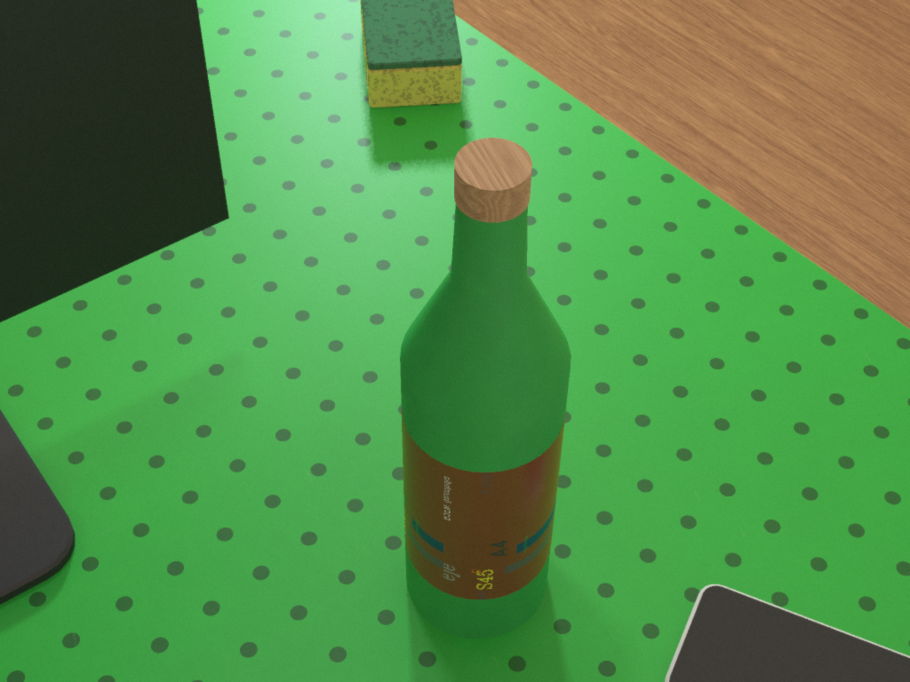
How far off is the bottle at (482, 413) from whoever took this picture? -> 62.6cm.
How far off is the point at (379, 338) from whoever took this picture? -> 90.3cm.
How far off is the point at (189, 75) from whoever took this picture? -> 72.8cm.
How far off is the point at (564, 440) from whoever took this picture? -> 85.4cm.
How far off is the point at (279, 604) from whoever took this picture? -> 78.1cm.
